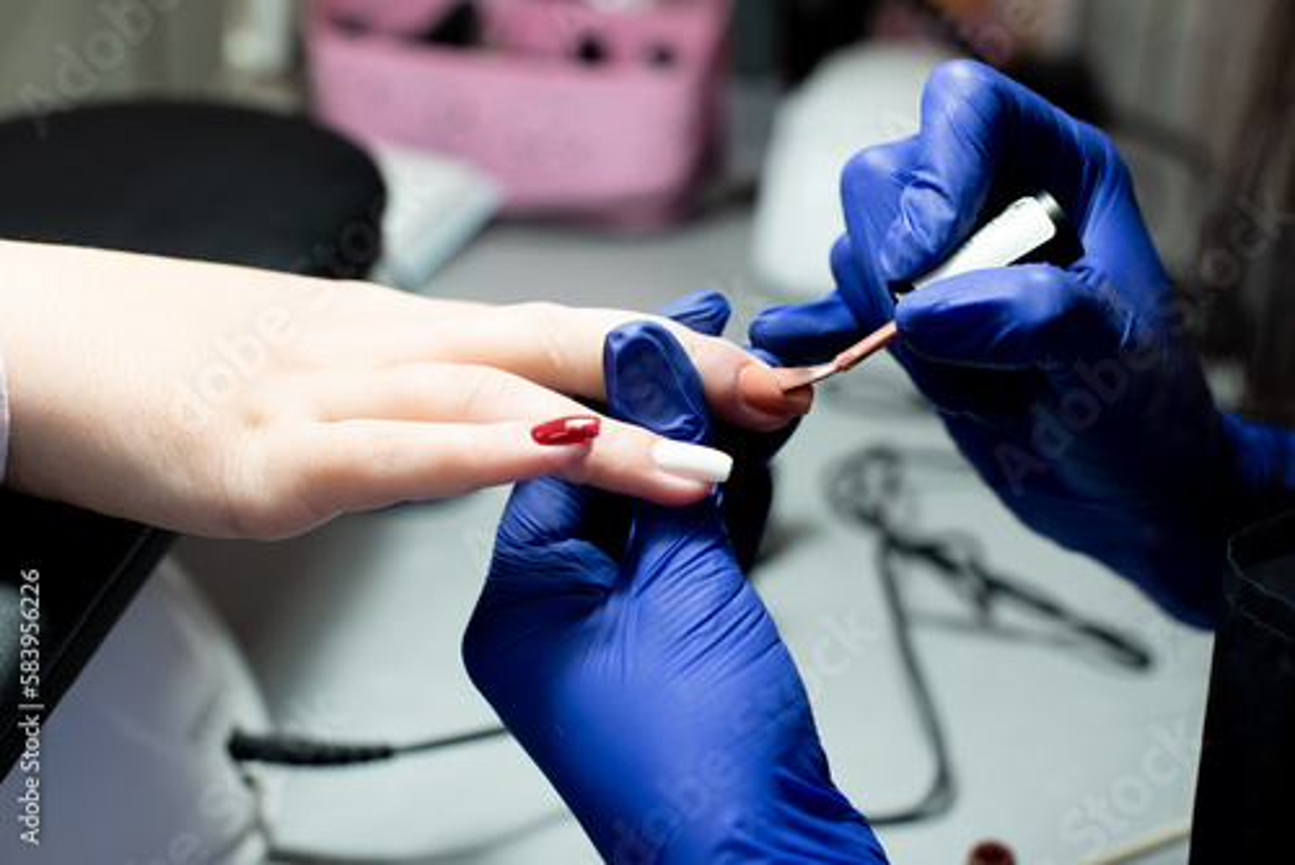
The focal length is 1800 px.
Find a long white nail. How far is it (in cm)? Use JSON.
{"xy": [692, 462], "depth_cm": 33.8}
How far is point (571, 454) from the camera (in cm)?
33.6
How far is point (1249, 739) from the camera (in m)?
0.32
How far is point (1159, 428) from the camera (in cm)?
39.1
